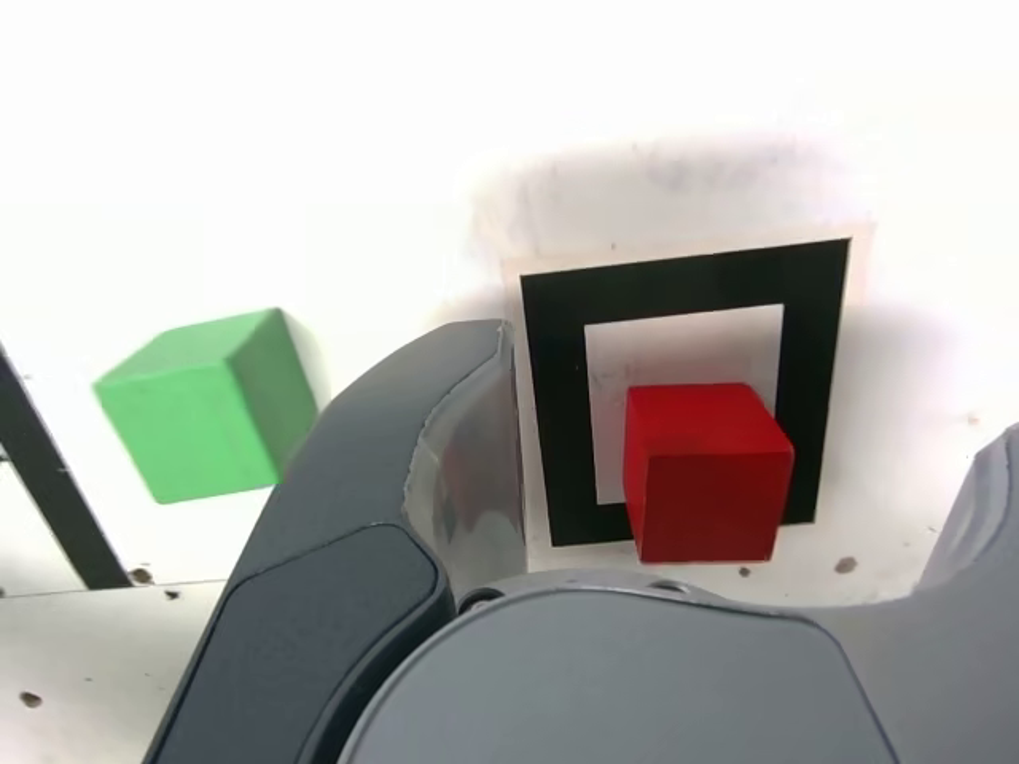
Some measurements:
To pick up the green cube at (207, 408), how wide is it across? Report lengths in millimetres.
54 mm
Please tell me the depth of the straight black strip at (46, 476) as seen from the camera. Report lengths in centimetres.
22.3 cm
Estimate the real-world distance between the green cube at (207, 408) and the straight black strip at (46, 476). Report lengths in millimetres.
110 mm
